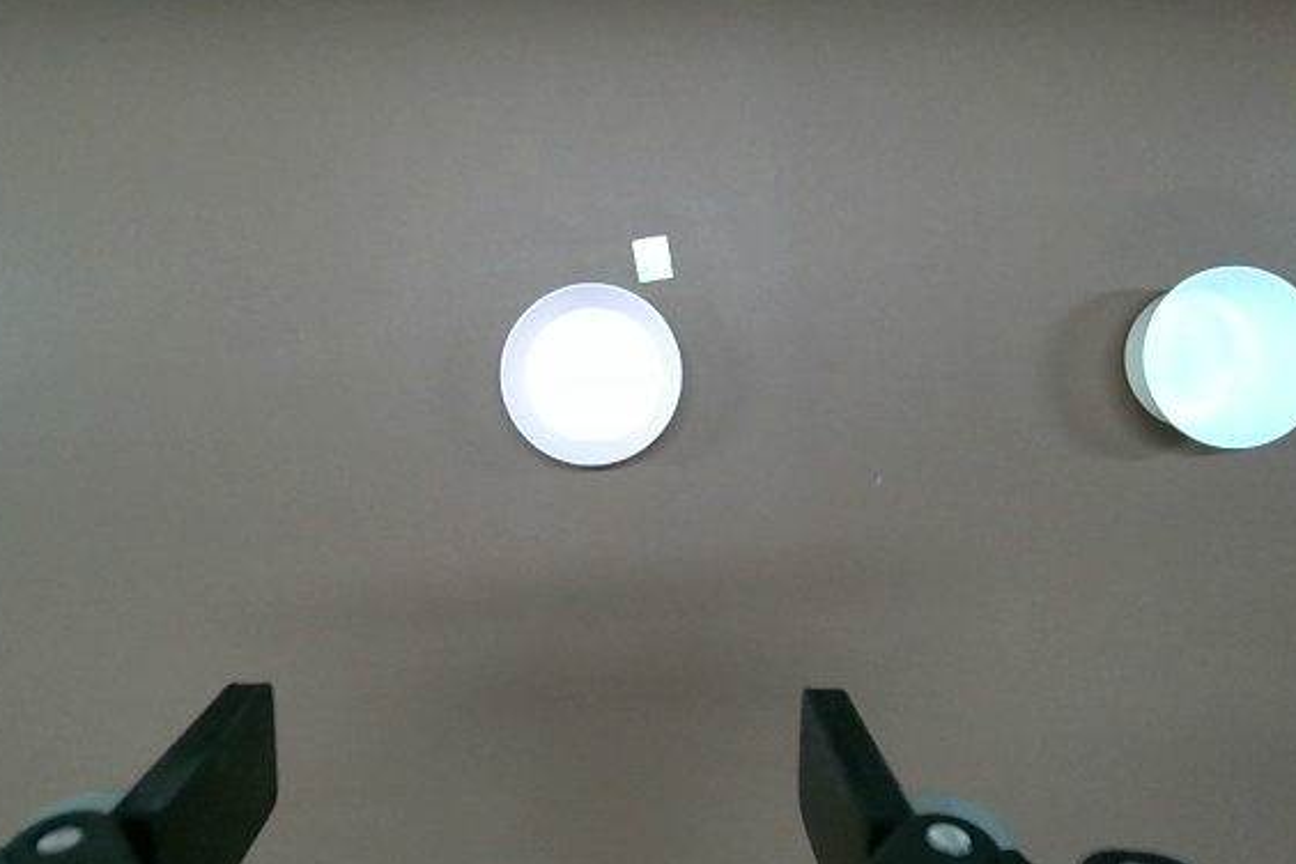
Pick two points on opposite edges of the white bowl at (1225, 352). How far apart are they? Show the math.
Physical size ~ 11.7 cm
Edges: (1224, 267), (1224, 446)
Size in pixels = 446 - 267 = 179 px
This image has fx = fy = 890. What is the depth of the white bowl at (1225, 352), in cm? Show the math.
Distance = focal length * physical size / size in pixels = 890 * 11.7 / 179 = 58.2 cm
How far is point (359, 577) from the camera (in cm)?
62.6
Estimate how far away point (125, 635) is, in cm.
63.0
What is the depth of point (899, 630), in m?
0.615
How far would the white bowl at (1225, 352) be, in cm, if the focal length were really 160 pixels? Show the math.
Distance = focal length * physical size / size in pixels = 160 * 11.7 / 179 = 10.5 cm
